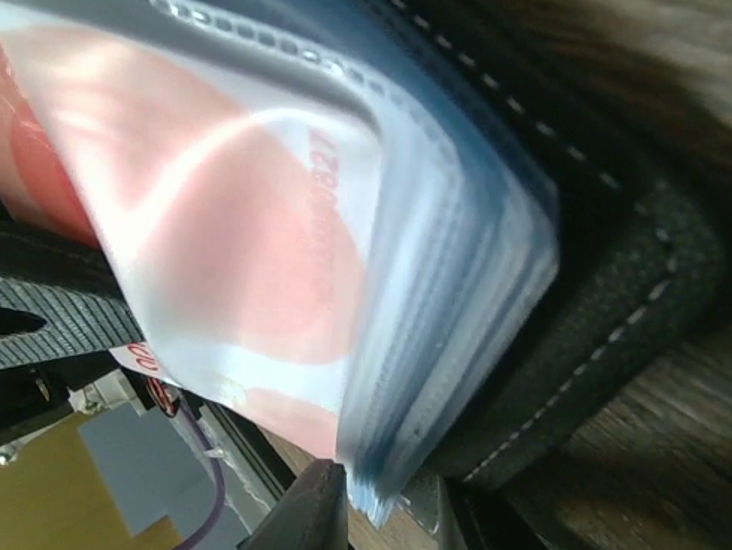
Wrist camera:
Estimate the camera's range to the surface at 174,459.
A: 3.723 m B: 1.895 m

A

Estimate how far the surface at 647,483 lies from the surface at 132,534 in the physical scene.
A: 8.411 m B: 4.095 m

B

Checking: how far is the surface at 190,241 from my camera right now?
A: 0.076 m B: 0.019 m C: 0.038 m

A

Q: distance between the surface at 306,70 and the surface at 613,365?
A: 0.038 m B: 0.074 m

A

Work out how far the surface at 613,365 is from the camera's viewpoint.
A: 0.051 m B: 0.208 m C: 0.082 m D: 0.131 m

A

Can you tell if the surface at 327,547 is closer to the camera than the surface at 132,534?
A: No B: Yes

B

